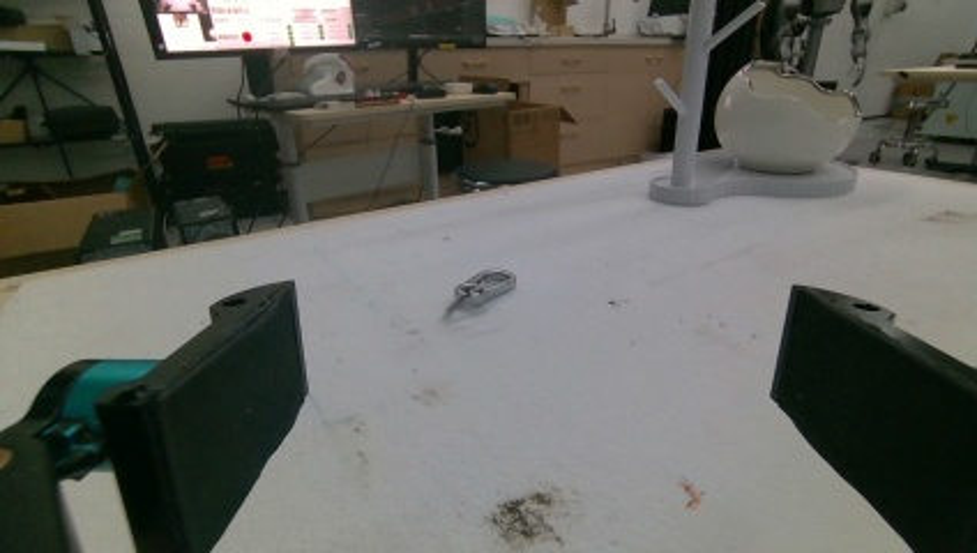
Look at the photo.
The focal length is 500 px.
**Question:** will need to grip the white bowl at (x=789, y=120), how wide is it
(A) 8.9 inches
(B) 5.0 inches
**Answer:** B

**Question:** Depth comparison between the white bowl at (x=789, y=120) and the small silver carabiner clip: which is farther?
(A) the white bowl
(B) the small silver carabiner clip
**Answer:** A

